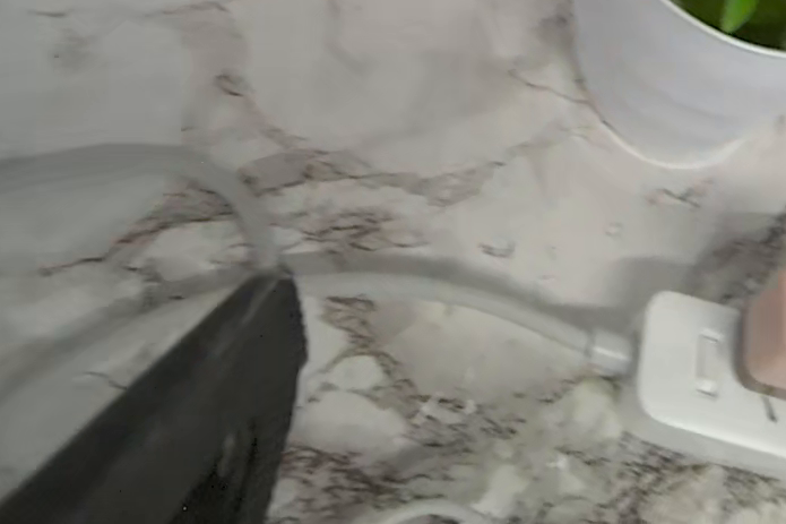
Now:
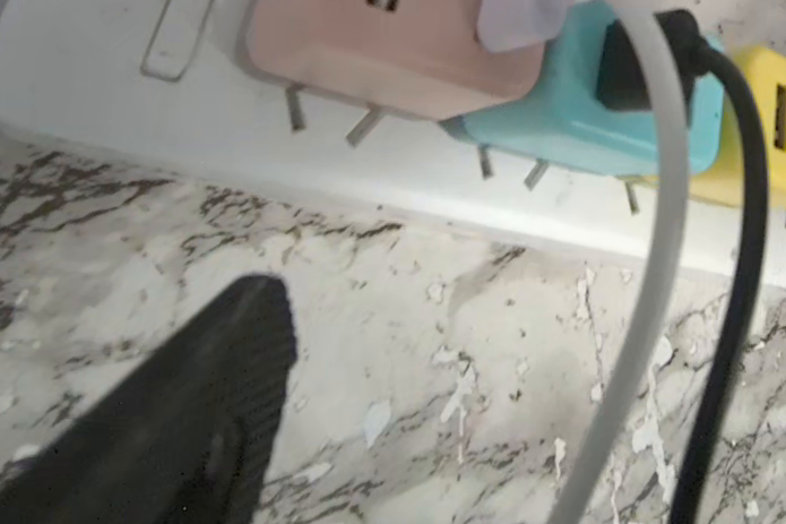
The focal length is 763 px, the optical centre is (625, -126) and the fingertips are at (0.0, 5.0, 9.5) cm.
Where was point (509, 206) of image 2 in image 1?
out of view
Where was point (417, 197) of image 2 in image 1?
out of view
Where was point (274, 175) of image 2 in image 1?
[769, 448]
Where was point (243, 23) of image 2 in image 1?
[738, 357]
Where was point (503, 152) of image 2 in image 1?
out of view
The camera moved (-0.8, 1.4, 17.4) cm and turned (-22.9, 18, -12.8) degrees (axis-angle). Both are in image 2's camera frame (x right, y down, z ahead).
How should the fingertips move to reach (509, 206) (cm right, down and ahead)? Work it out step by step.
In image 1: out of view, so can't triangulate
Estimated depth: about 16.3 cm
Right of the camera: about -2.5 cm
Down from the camera: about 6.6 cm
From the fingertips = (right, down, depth) - fingertips = (-2.5, 6.6, 16.3) - (0.0, 5.0, 9.5) = (-2.5, 1.6, 6.8) cm
Between the fingers? no
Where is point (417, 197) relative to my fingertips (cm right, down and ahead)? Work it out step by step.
In image 1: out of view, so can't triangulate
Estimated depth: about 15.3 cm
Right of the camera: about -4.2 cm
Down from the camera: about 6.1 cm
From the fingertips = (right, down, depth) - fingertips = (-4.2, 6.1, 15.3) - (0.0, 5.0, 9.5) = (-4.2, 1.1, 5.8) cm
Between the fingers? no
